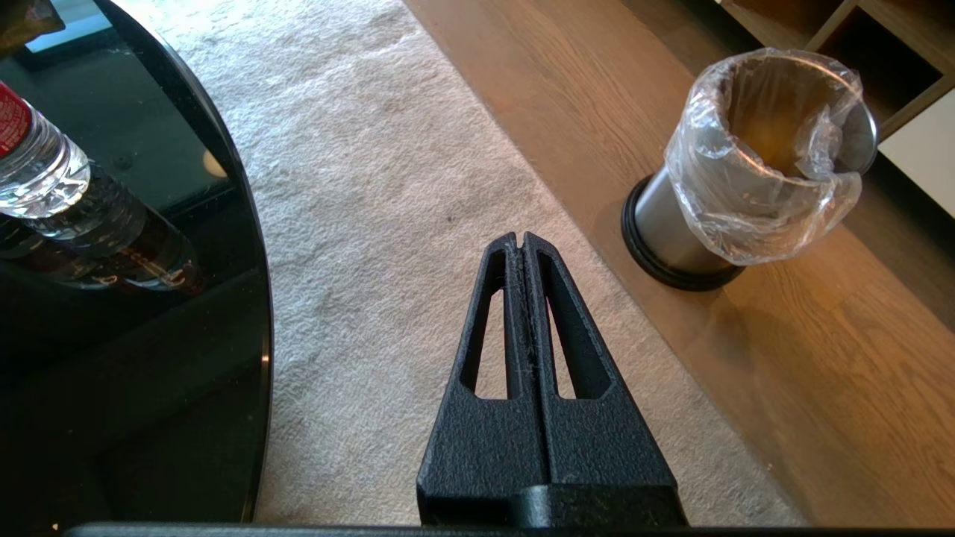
[request] Longest side of the trash bin — how long?
[reply] 0.362 meters or so.
[request] Does the trash bin measure less than 0.089 meters from side to side?
[reply] no
[request] For this image, determine the depth of the grey rug.
[reply] I'd say 0.859 meters.
[request] What distance is the trash bin from the camera at?
[reply] Depth: 0.540 meters.
